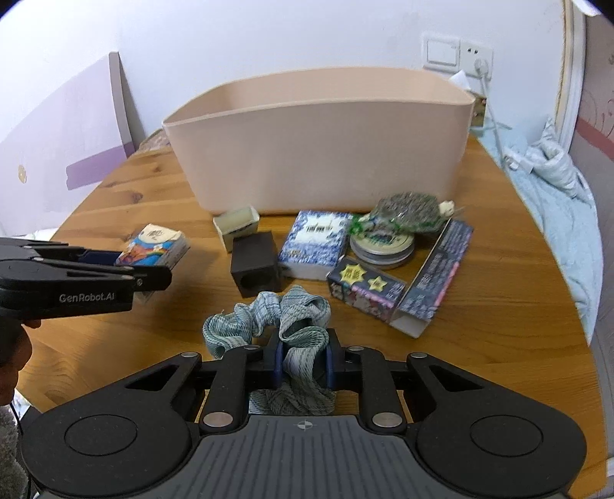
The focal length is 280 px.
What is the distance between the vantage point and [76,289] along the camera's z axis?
10.5 centimetres

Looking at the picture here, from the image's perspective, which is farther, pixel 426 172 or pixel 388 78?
pixel 388 78

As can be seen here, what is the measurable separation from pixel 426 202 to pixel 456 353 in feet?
0.385

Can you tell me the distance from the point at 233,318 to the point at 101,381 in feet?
0.494

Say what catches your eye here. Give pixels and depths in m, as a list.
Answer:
- scrunchie (269, 319): 0.146 m

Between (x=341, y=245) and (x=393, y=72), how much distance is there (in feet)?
0.896

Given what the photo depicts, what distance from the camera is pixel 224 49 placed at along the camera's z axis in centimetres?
51.5

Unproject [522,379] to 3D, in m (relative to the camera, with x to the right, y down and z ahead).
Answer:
(0.150, 0.075, 0.144)

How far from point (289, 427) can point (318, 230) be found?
190 mm

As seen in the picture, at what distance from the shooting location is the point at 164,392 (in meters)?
0.065

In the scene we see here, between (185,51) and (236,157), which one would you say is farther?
(185,51)

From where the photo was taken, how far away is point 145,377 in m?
0.073

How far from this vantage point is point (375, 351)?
0.316 ft

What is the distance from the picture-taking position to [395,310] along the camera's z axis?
178 millimetres

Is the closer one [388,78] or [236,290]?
[236,290]

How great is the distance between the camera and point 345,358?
0.100 m

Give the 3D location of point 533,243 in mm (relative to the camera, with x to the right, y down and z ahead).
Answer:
(234, -28, 223)

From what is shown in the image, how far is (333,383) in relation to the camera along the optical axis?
93mm
